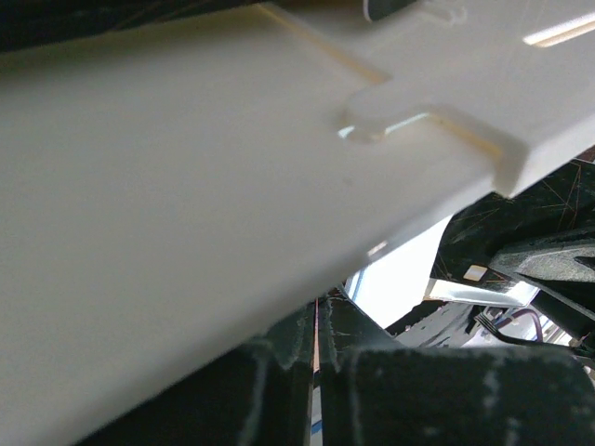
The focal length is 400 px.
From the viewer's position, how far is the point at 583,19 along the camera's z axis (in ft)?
0.211

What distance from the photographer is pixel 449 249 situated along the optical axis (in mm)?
187

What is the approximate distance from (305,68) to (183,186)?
0.025 m

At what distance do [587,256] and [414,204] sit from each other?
0.558 feet

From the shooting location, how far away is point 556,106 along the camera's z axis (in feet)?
0.156

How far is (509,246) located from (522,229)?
1.0 centimetres

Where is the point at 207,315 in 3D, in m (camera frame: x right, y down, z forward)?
(-0.007, 0.007, 0.033)

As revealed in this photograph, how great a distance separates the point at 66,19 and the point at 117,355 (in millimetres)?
56

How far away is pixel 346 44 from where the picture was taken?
0.200 feet

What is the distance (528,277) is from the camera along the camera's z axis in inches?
7.18

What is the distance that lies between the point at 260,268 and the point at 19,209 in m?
0.024

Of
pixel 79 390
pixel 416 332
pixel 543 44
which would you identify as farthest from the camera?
pixel 416 332

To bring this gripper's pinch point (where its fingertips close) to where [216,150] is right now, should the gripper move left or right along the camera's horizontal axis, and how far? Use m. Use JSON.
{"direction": "left", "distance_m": 0.017}

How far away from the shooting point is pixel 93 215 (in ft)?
0.129

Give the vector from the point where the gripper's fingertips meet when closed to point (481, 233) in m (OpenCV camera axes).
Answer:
(0.078, -0.014, 0.032)

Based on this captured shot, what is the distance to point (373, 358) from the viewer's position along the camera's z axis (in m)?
0.033

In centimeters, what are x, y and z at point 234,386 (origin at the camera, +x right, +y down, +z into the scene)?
(-0.5, 1.4, 3.3)

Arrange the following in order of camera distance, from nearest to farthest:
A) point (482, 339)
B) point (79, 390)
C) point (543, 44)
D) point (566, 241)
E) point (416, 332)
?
1. point (79, 390)
2. point (543, 44)
3. point (566, 241)
4. point (416, 332)
5. point (482, 339)

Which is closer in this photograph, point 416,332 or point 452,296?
point 452,296

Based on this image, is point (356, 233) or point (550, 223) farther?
point (550, 223)

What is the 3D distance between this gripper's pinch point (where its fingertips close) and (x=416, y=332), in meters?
0.157

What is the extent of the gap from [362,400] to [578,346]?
1.300 ft

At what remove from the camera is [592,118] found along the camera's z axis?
0.047 metres

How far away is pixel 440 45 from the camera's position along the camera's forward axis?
5.9 centimetres

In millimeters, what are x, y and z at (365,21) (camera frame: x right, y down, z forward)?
(12, -34, 66)

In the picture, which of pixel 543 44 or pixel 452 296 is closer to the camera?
pixel 543 44

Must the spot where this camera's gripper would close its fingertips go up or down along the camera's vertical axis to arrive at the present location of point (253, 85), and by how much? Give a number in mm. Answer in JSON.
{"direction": "up", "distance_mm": 37}
